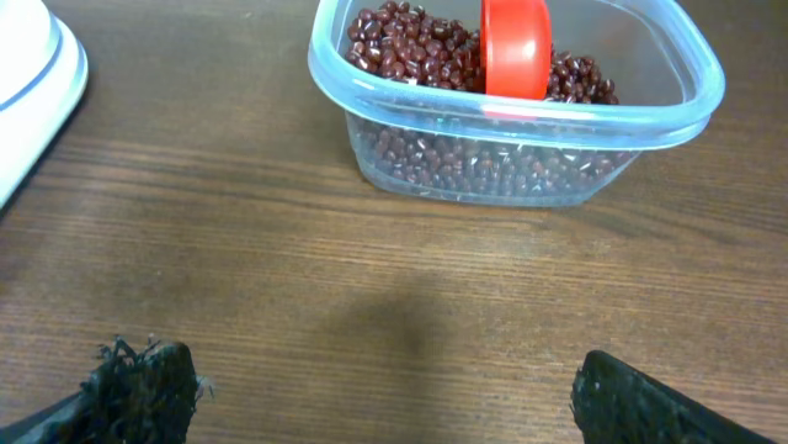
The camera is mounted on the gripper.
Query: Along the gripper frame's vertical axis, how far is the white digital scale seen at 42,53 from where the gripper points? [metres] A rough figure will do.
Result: 0.06 metres up.
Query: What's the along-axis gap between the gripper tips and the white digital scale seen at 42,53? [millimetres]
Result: 147 millimetres.
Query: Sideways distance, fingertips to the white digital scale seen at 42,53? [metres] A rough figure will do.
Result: 0.18 metres to the left.
